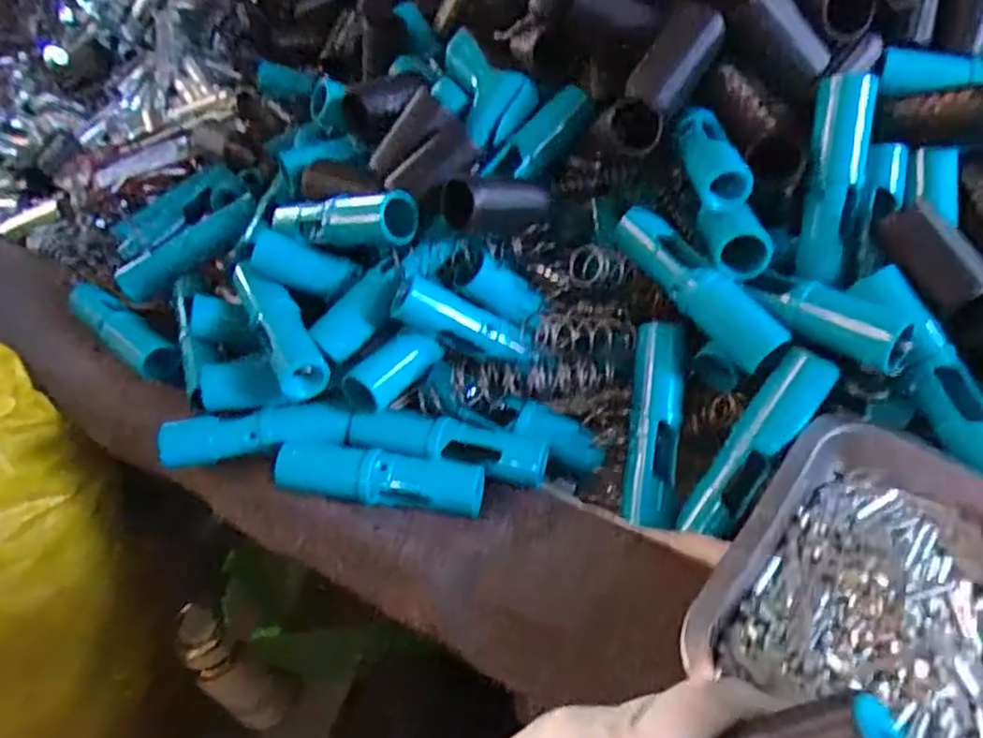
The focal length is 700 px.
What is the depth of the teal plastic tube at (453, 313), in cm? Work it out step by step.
Endpoints: (396, 294), (534, 352)
Physical size ≈ 9.1 cm
Size in the image = √((534 − 396)² + (352 − 294)²) = 150 px
Depth = focal length × physical size / size in the image = 700 × 9.1 / 150 = 42.5 cm
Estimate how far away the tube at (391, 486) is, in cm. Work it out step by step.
Endpoints: (275, 465), (483, 491)
Physical size ≈ 12.0 cm
Size in the image = √((483 − 275)² + (491 − 465)²) = 210 px
Depth = focal length × physical size / size in the image = 700 × 12.0 / 210 = 40.0 cm
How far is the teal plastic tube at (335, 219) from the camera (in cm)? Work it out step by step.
Endpoints: (271, 220), (418, 219)
Physical size ≈ 9.5 cm
Size in the image = √((418 − 271)² + (220 − 219)²) = 147 px
Depth = focal length × physical size / size in the image = 700 × 9.5 / 147 = 45.2 cm
